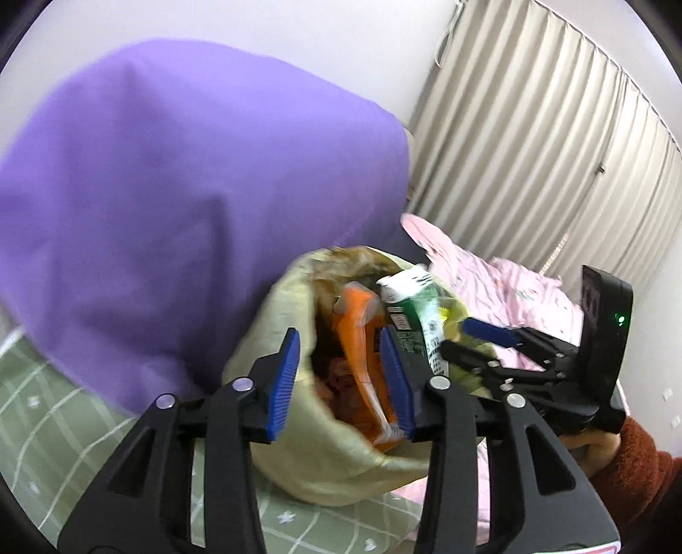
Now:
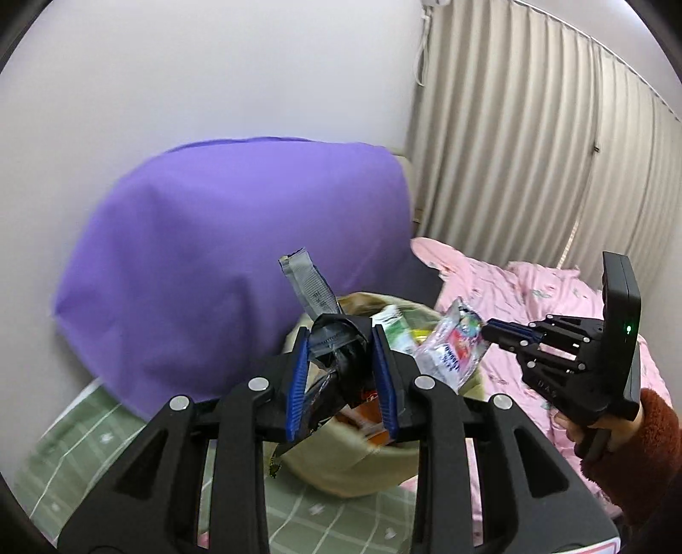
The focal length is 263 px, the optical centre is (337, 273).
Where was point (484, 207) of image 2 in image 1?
[477, 199]
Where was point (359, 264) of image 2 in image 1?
[353, 224]
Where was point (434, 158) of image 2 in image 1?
[437, 140]
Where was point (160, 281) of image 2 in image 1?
[112, 191]
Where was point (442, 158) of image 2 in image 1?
[444, 141]
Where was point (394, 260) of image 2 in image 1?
[384, 229]
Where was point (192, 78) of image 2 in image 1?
out of view
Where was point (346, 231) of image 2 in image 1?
[349, 181]
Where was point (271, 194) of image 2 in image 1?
[277, 110]
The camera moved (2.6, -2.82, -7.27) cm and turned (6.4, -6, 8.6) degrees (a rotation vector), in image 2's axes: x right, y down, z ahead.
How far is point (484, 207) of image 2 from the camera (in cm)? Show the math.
Same point in image 1: (477, 199)
Lens distortion: too large to triangulate
Estimated depth ≈ 162.9 cm
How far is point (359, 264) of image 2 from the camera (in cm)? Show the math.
Same point in image 1: (353, 224)
Lens distortion: small
Without the rotation = (353, 224) rotated by (-6.4, 6, -8.6) degrees = (375, 250)
Disparity in x = 375 - 359 = 16 px
Pixels from centre = 375 - 337 = 38 px
Depth = (focal length · move right - pixels from centre · move ahead) / disparity = (263 · 2.6 - 38 · (-7.27)) / 16 = (683.8 - (-276.26)) / 16 = 960.06 / 16 = 60.0 cm
